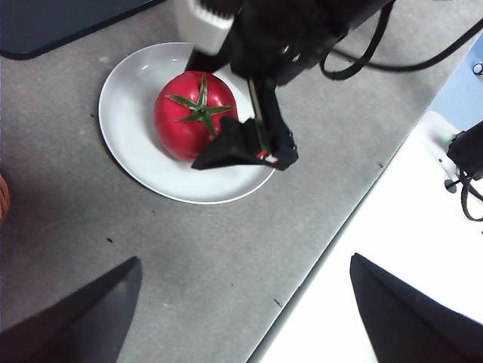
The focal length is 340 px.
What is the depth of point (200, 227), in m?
0.320
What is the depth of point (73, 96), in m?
0.328
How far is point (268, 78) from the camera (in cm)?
26.3
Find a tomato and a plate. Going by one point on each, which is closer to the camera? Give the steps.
Tomato: at (192, 105), depth: about 28.9 cm
Plate: at (133, 86), depth: about 34.8 cm
Compare the depths: 28.9 < 34.8
Answer: tomato
